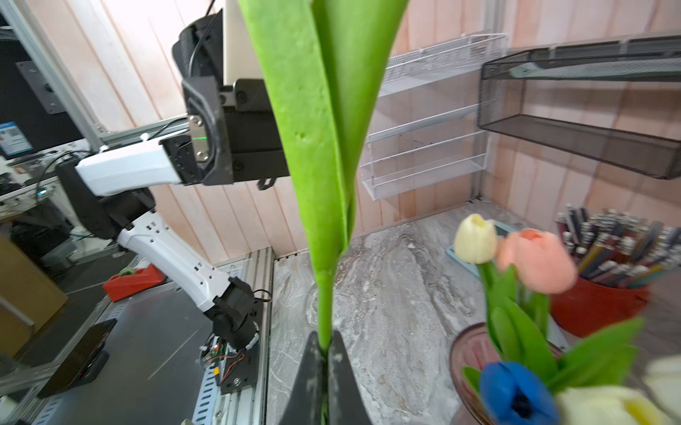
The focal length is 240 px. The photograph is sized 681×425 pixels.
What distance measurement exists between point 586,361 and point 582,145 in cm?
36.8

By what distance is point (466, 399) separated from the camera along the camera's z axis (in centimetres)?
19.3

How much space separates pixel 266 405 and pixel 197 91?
19.07 inches

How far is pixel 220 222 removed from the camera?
763mm

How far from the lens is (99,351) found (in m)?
0.582

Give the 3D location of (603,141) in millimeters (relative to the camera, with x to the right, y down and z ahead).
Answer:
(443, -102, 380)

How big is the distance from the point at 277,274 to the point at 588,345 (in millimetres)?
627

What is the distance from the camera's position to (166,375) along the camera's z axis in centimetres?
50.8

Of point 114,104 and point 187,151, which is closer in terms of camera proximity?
point 187,151

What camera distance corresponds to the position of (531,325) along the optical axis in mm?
183

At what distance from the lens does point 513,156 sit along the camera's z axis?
2.213 ft

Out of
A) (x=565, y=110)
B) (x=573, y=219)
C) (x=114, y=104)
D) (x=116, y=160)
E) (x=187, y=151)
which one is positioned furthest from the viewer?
(x=114, y=104)

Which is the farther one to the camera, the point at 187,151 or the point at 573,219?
the point at 573,219

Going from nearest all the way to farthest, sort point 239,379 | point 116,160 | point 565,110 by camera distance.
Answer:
1. point 116,160
2. point 239,379
3. point 565,110

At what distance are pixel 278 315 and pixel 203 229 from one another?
382 millimetres

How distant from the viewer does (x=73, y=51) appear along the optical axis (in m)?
0.536

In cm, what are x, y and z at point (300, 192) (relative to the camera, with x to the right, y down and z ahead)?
(-0.7, -0.5, 6.6)

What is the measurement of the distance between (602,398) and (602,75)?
43.6 centimetres

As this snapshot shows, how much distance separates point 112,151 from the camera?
32.4cm

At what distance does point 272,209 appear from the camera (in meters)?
0.772

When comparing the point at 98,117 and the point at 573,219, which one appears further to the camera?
the point at 98,117

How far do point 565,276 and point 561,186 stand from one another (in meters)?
0.570

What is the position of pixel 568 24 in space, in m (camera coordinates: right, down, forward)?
(0.484, -0.343, 0.474)
